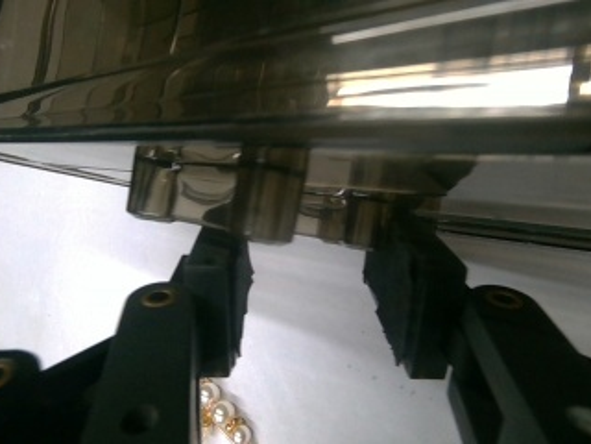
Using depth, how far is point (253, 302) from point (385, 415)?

65 mm

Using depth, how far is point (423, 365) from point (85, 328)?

224 mm

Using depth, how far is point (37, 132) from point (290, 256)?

108 mm

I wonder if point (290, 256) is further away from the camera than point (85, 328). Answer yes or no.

no

